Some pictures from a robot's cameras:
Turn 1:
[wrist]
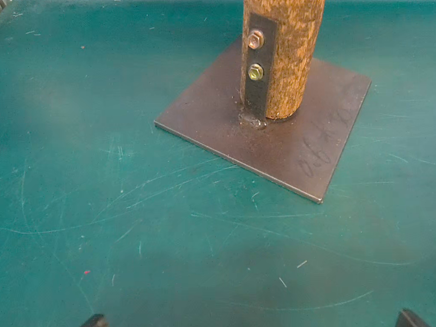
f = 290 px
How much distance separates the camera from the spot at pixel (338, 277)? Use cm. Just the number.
16.1
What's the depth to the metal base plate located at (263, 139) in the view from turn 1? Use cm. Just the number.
21.8
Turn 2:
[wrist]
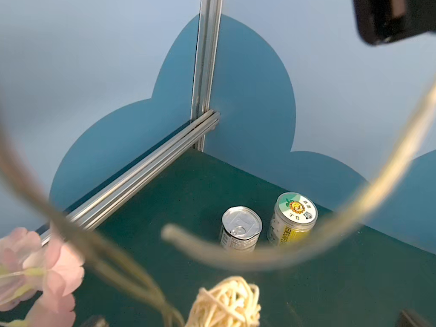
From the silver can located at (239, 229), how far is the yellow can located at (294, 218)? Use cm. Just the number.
10.5
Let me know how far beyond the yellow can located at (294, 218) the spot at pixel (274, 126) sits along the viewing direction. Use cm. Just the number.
16.2
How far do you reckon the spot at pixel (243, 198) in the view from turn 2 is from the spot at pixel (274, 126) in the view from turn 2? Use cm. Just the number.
18.7
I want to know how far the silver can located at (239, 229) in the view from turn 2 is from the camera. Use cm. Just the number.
52.6
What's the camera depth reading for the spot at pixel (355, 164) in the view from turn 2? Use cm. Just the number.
63.6
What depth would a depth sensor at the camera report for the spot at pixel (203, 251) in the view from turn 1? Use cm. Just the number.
17.7
